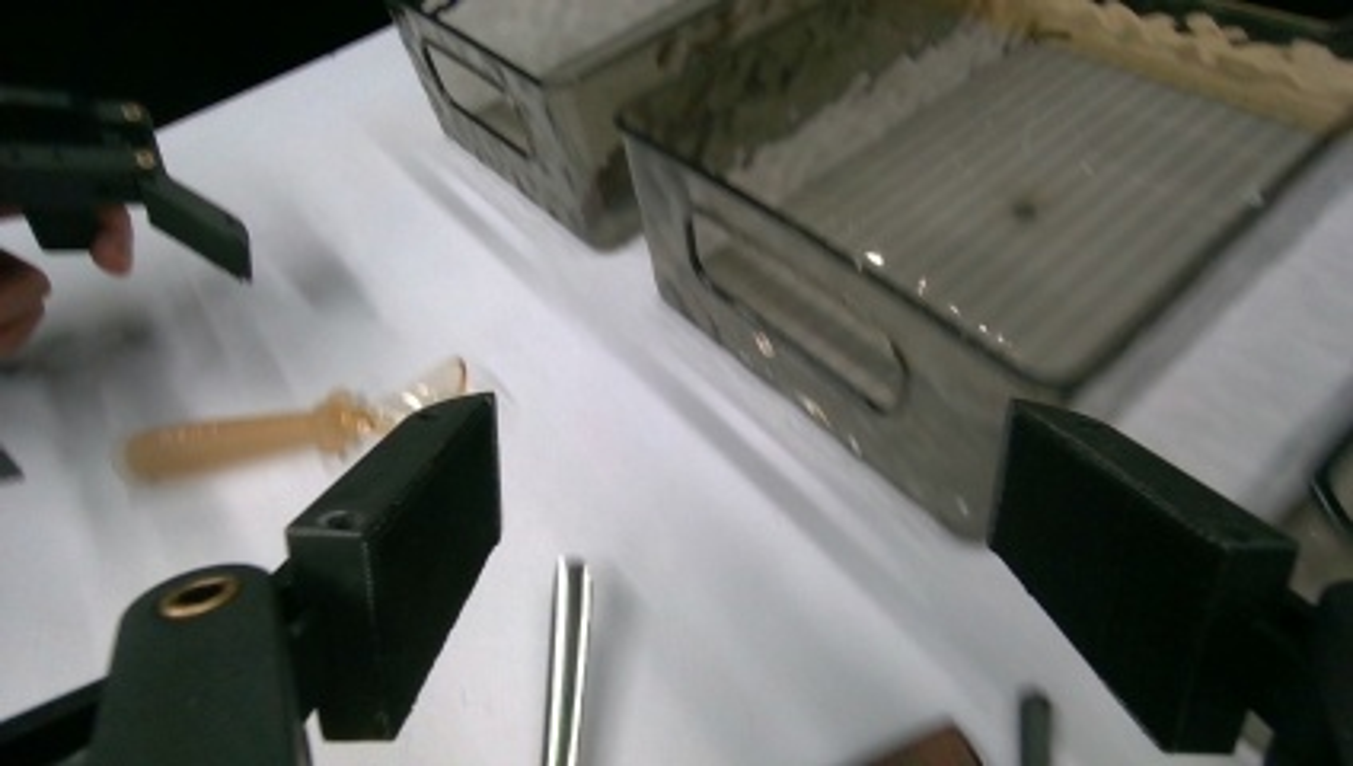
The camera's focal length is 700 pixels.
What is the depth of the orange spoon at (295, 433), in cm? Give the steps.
Actual size ≈ 11.9 cm
Edges: (125, 474), (463, 394)
Size in the image = √((463 − 125)² + (474 − 394)²) = 347 px
Distance from the camera = focal length × actual size / size in the image = 700 × 11.9 / 347 = 24.0 cm
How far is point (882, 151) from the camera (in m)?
0.304
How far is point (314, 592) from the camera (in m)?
0.065
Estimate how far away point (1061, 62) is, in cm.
32.7
